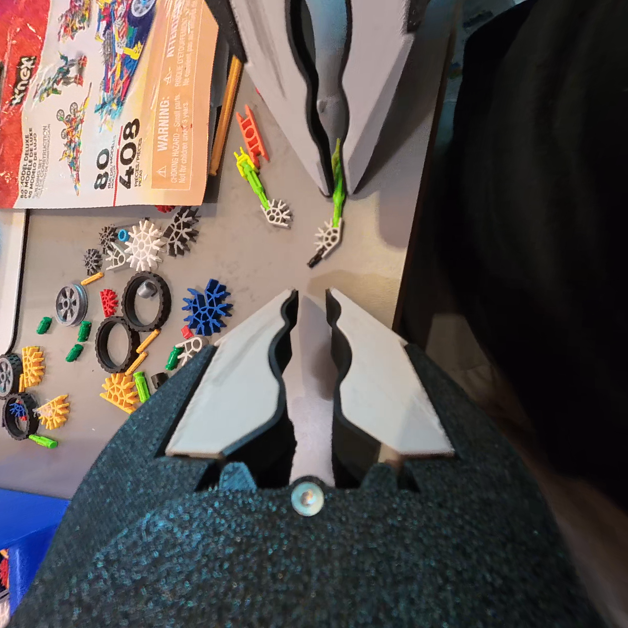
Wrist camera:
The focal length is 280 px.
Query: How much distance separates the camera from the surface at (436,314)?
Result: It's 0.223 metres away.
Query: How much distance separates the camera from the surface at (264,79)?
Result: It's 0.115 metres away.
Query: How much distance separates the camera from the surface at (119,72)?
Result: It's 0.222 metres away.
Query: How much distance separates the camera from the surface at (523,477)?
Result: It's 0.058 metres away.
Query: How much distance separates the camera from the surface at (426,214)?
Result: It's 0.192 metres away.
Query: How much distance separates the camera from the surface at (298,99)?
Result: It's 0.116 metres away.
